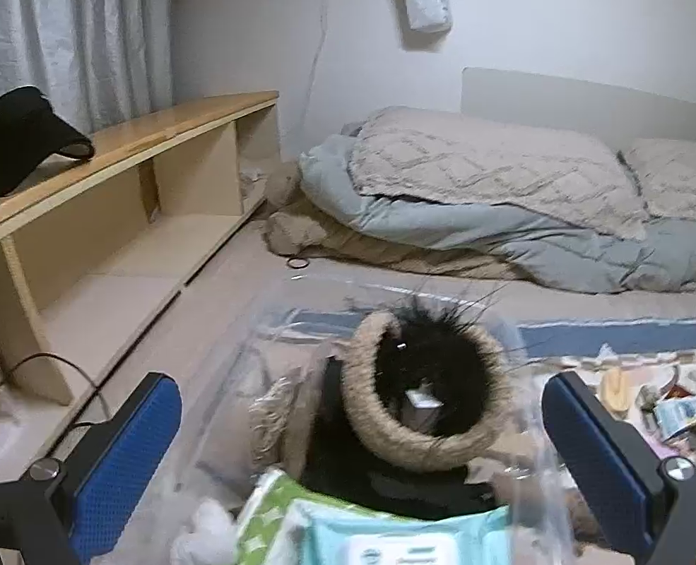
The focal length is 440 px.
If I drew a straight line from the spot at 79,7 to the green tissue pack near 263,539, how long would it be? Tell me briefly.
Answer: About 1058 mm, straight-line.
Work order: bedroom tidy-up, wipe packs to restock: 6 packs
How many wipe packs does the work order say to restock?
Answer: The work order says to restock 6 packs.
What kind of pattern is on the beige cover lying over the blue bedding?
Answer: It has a raised, textured pattern of zigzag or diamond-like lines.
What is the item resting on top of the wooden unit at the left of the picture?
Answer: It is a black cap or visor with a curved brim.
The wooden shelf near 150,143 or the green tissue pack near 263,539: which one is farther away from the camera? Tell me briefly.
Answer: The wooden shelf is further away.
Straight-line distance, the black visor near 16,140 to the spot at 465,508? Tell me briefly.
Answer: It's about 611 mm.
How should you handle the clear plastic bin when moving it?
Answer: Grip it firmly by its rim and keep it level so the loose items inside don't spill out.
